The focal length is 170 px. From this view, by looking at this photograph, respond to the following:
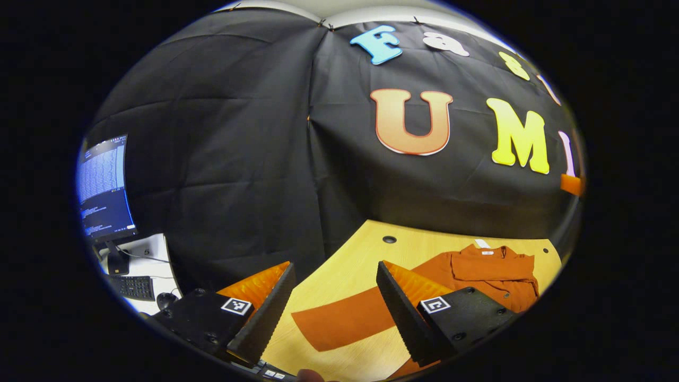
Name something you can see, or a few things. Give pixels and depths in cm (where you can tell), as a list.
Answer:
- black cloth wall (239,148): 55.2 cm
- monitor (103,185)
- dark keyboard (133,286)
- pale wooden table (360,254): 50.3 cm
- white desk (143,254)

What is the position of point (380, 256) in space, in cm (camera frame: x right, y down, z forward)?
(13.4, 22.2, 48.8)

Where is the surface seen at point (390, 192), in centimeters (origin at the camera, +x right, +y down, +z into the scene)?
(21.1, -0.8, 66.1)

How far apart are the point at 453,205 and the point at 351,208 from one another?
0.450 m

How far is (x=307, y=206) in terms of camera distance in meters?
0.740

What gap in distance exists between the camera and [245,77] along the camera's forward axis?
475 millimetres

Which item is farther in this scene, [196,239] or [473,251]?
[196,239]

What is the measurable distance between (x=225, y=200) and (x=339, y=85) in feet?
2.393

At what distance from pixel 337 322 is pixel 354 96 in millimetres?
843

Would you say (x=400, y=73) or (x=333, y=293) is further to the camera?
(x=400, y=73)

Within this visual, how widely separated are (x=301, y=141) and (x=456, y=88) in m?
0.709

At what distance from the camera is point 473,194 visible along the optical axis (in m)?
0.485

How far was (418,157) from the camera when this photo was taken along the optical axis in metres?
0.559

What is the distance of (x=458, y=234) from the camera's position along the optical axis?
57.0 cm

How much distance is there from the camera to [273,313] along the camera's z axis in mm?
77

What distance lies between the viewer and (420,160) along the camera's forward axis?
0.557 m

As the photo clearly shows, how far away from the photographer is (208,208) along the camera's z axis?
1.702 ft

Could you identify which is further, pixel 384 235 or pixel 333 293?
pixel 384 235
